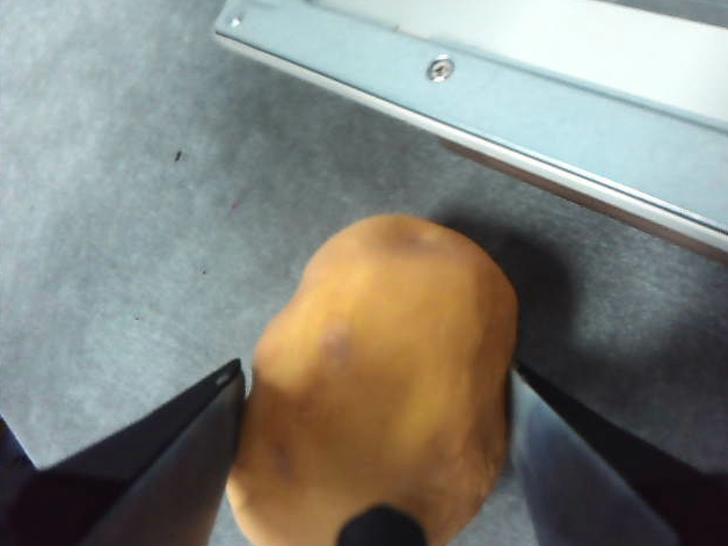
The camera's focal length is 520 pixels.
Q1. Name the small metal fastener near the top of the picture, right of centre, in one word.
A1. Screw

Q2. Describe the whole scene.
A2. A lumpy, orange-brown object that looks like a potato sits between two dark gripper fingers, above a grey surface with a few small dark specks. A pale metal-looking frame or edge with screws in it crosses the upper right.

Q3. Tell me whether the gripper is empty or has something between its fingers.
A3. The gripper has something between its fingers.

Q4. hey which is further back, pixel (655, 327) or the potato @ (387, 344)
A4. pixel (655, 327)

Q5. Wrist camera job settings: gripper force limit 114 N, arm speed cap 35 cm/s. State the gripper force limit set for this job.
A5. The gripper force limit is 114 N.

